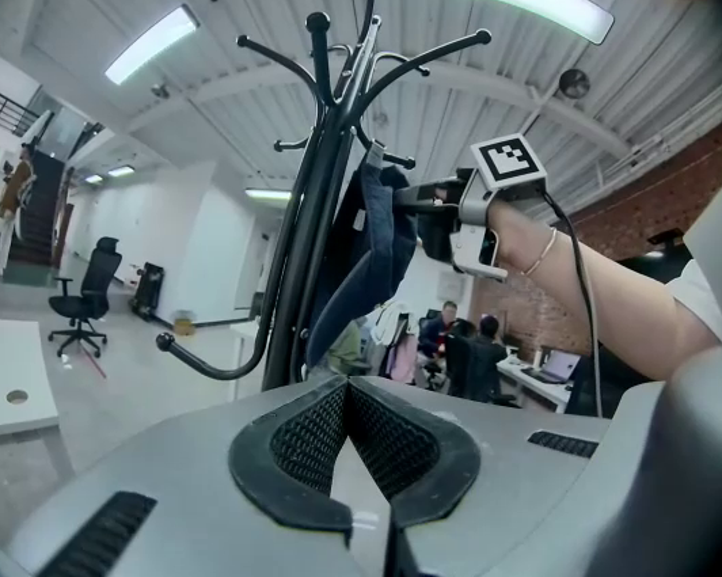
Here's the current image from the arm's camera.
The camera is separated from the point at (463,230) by 20.7 cm.
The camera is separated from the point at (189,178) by 254.0 cm.
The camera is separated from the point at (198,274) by 274.3 cm.
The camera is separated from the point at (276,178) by 319.2 cm.
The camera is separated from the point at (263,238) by 424.5 cm.
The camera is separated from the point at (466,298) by 435.9 cm.
